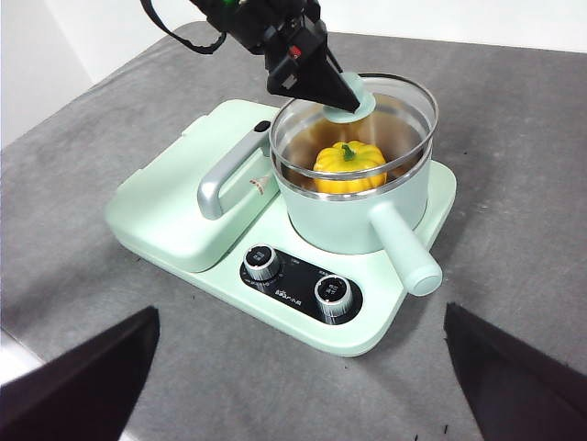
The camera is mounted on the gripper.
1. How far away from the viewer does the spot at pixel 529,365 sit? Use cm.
Close to 8.5 centimeters.
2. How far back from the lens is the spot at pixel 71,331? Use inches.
The depth is 19.2 inches.
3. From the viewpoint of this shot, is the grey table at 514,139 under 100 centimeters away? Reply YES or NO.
YES
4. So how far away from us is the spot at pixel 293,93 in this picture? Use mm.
It's about 366 millimeters away.
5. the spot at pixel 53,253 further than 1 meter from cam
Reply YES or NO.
NO
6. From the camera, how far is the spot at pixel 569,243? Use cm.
Its depth is about 44.3 centimeters.
